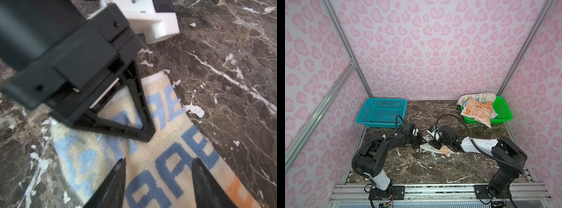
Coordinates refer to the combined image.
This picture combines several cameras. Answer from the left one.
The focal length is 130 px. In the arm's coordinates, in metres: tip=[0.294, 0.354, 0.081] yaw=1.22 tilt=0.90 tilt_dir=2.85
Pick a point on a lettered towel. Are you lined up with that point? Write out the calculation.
Lettered towel: pixel (175, 156)
Spot straight below the gripper: (160, 161)
Error right in the picture ≈ 0.016 m
Error up in the picture ≈ 0.005 m
Picture right, in the arm's axes = (cos(yaw), sin(yaw)) = (cos(1.22), sin(1.22)) = (0.344, 0.939)
Picture up, in the arm's axes = (-sin(yaw), cos(yaw)) = (-0.939, 0.344)
Move = error right * picture right + error up * picture up = 0.016 * (0.344, 0.939) + 0.005 * (-0.939, 0.344) = (0.001, 0.017) m
Target = tip + move = (0.294, 0.354) + (0.001, 0.017) = (0.295, 0.371) m
Distance to move = sqrt(0.001^2 + 0.017^2) = 0.017 m
Lined up (within 0.02 m)? 0.017 < 0.02, so yes
